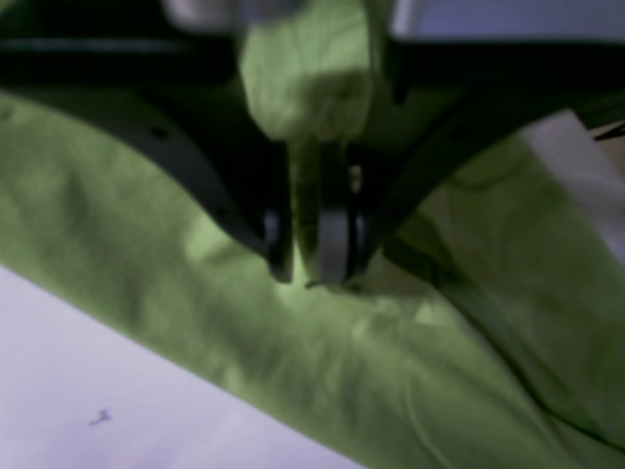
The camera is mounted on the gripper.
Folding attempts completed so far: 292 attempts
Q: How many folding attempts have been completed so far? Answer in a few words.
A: 292 attempts
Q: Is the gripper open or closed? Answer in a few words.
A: Closed or nearly closed
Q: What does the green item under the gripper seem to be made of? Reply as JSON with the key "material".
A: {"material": "fabric"}
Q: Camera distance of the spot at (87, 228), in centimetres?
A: about 13.8 cm
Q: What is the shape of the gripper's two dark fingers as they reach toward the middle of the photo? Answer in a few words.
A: Tapered, narrowing toward the tips
